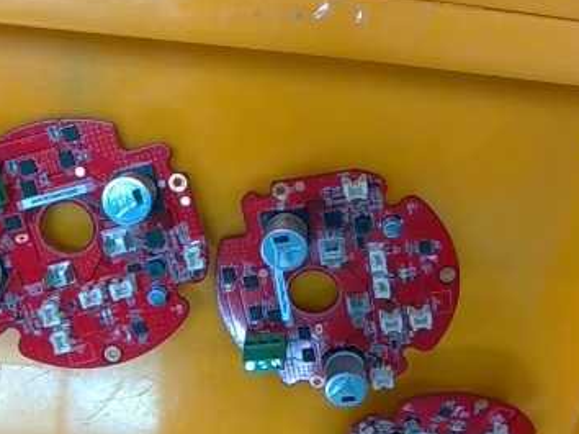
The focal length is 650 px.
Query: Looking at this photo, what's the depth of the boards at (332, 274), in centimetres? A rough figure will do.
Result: 24
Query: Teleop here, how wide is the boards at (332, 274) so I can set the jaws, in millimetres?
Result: 92
